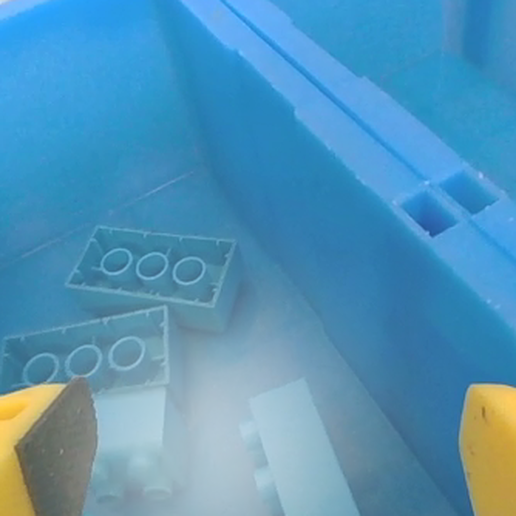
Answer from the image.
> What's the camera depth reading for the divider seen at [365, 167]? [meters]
0.139 meters
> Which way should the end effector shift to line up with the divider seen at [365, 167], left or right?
right
